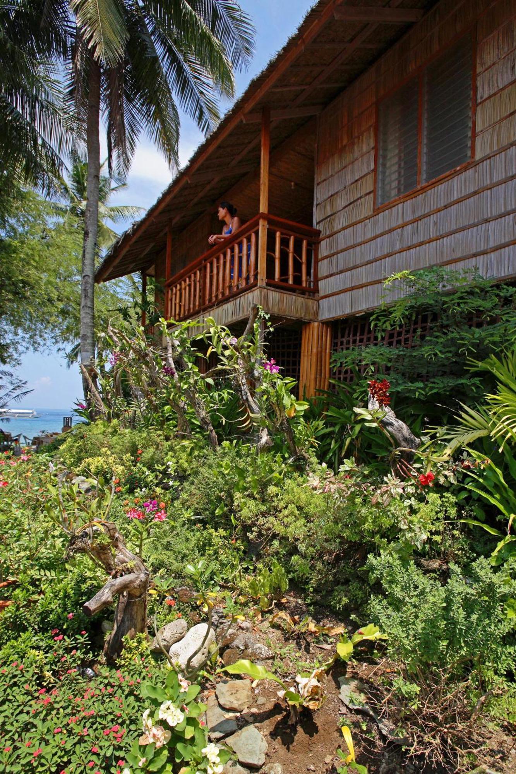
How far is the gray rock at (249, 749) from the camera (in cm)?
223.0
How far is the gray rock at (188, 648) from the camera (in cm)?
284.1
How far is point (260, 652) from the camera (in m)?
2.805
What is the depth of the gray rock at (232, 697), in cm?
254.5
